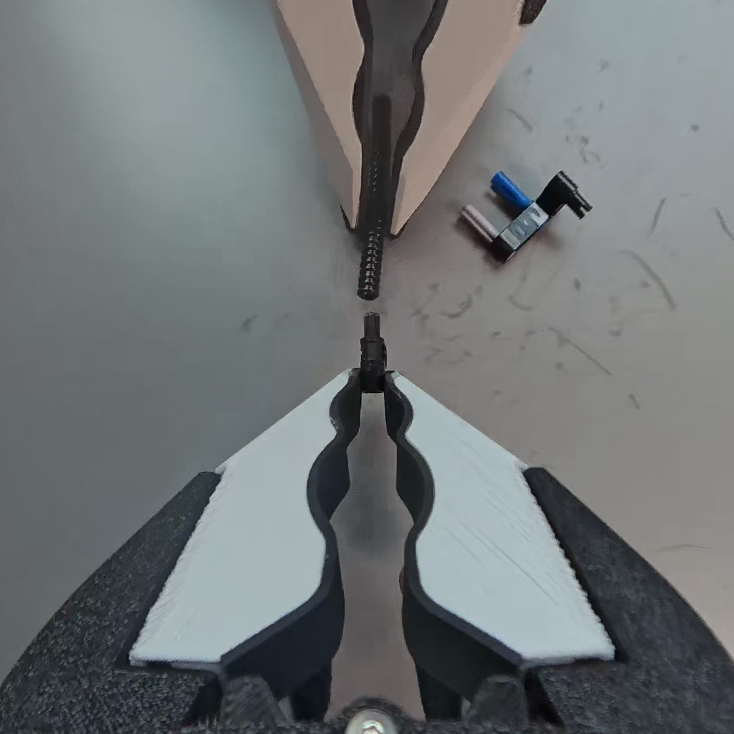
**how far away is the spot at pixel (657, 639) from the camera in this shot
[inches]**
I'd say 2.4in.

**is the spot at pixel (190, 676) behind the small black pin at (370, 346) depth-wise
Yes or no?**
no

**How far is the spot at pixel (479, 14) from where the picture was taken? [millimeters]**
About 127mm from the camera.

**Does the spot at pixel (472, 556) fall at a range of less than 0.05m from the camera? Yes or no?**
no

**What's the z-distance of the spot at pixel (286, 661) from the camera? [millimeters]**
Close to 64mm.

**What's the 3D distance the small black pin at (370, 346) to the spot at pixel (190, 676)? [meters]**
0.105m or so.

